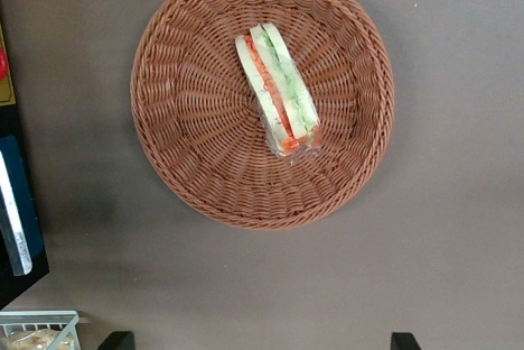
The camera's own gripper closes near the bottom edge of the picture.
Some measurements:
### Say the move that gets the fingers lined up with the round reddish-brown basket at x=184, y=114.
Left 0.12 m, up 0.09 m.

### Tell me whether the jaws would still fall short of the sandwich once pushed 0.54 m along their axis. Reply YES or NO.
NO.

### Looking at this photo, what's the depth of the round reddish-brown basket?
Approximately 0.53 m.

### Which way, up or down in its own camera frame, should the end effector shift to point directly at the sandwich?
Up.

